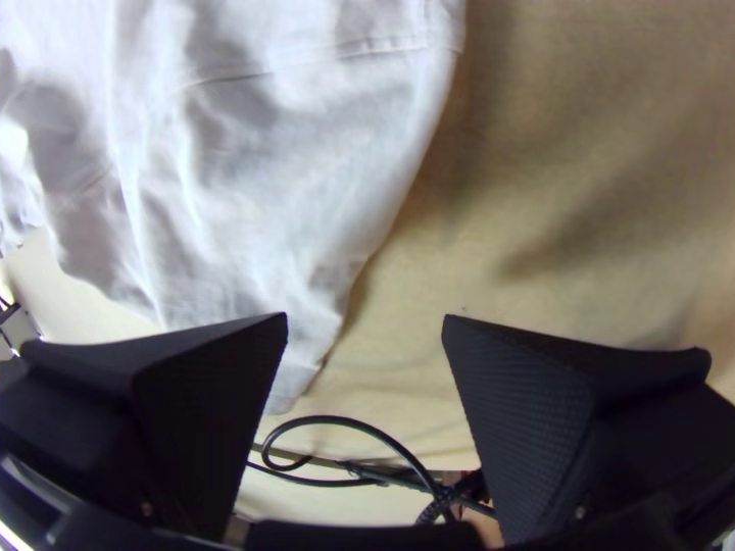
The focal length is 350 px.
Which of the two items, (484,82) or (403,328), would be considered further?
(403,328)

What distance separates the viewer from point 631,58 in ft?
0.217

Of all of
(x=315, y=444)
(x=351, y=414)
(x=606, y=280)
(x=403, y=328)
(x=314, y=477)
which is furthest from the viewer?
(x=314, y=477)

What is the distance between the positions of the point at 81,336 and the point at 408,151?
36.9 cm

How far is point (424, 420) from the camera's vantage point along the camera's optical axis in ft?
0.594

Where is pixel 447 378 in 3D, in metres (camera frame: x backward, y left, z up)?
(-0.156, -0.037, -0.048)

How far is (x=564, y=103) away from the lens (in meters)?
0.081

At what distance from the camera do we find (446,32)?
0.256ft

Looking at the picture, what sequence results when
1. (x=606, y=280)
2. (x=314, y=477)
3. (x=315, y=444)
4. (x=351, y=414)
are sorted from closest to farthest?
(x=606, y=280)
(x=351, y=414)
(x=315, y=444)
(x=314, y=477)

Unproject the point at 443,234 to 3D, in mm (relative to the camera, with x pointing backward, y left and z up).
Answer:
(-115, -26, 14)

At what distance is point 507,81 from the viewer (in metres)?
0.082

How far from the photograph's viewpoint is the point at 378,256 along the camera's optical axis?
127mm

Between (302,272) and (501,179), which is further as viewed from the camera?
(302,272)

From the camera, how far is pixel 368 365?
0.163m

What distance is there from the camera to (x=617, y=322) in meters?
0.119

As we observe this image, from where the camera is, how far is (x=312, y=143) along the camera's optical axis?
10.8 cm

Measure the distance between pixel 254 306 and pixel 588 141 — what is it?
0.148 metres

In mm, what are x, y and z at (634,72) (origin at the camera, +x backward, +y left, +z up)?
(-68, -81, 57)

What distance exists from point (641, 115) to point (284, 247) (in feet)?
0.443

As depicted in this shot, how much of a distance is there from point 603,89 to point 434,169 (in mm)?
61

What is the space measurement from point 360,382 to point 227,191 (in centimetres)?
11.0

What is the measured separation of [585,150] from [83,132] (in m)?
0.220

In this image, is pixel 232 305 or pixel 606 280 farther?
pixel 232 305
